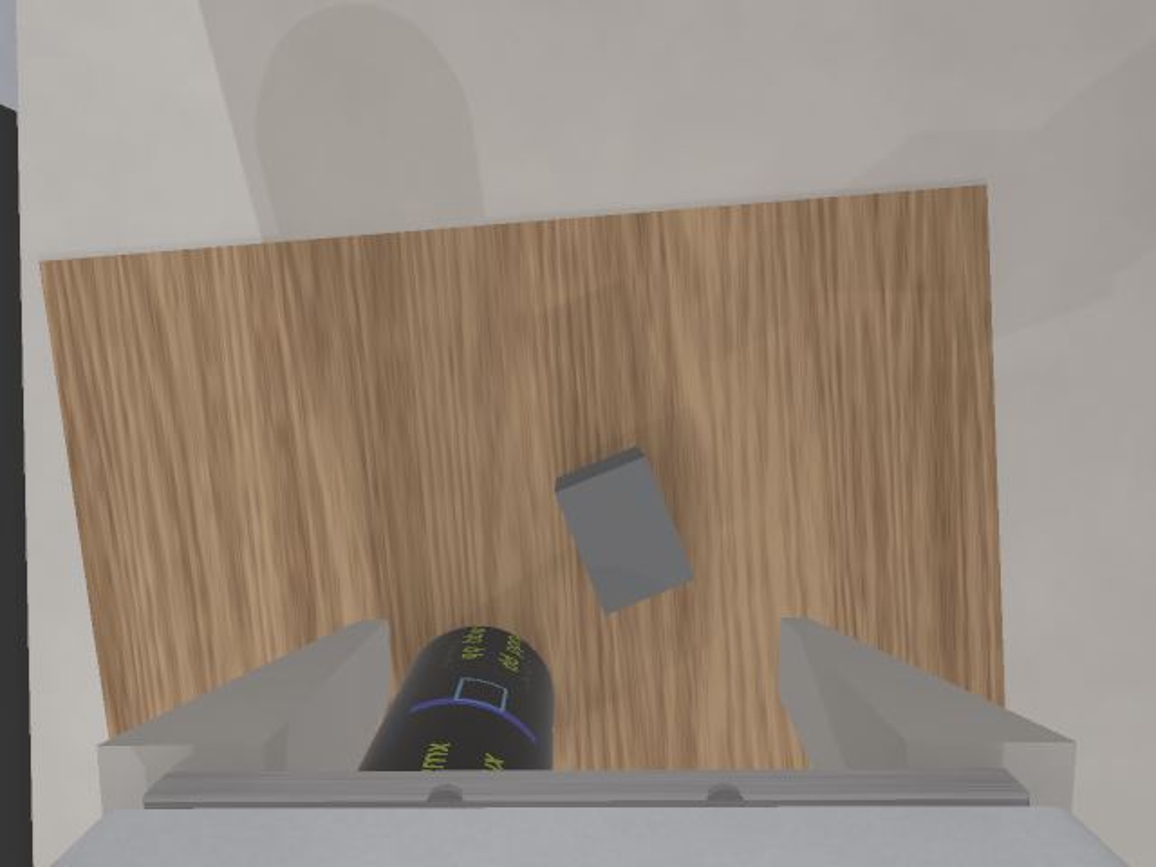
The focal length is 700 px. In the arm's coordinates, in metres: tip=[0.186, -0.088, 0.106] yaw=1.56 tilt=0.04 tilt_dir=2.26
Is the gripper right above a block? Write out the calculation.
Block: at (622, 530)
Going straight down, the gripper lands at: (573, 532)
Error right in the picture ~ 0.018 m
Error up in the picture ~ 0.001 m
Picture right, in the arm's axes = (cos(yaw), sin(yaw)) = (cos(1.56), sin(1.56)) = (0.011, 1.000)
Picture up, in the arm's axes = (-sin(yaw), cos(yaw)) = (-1.000, 0.011)
Move = error right * picture right + error up * picture up = 0.018 * (0.011, 1.000) + 0.001 * (-1.000, 0.011) = (-0.001, 0.018) m
Goal = tip + move = (0.186, -0.088) + (-0.001, 0.018) = (0.185, -0.070) m
Length of the move = sqrt((-0.001)**2 + 0.018**2) = 0.018 m
Lined up (within 0.02 m)? 0.018 < 0.02, so yes
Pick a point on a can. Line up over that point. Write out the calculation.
Can: at (470, 708)
Going straight down, the gripper lands at: (573, 532)
Error right in the picture ~ -0.035 m
Error up in the picture ~ -0.048 m
Picture right, in the arm's axes = (cos(yaw), sin(yaw)) = (cos(1.56), sin(1.56)) = (0.011, 1.000)
Picture up, in the arm's axes = (-sin(yaw), cos(yaw)) = (-1.000, 0.011)
Move = error right * picture right + error up * picture up = -0.035 * (0.011, 1.000) + (-0.048) * (-1.000, 0.011) = (0.048, -0.036) m
Goal = tip + move = (0.186, -0.088) + (0.048, -0.036) = (0.234, -0.124) m
Length of the move = sqrt(0.048**2 + (-0.036)**2) = 0.060 m
Already lined up (within 0.02 m)? 0.060 >= 0.02, so no
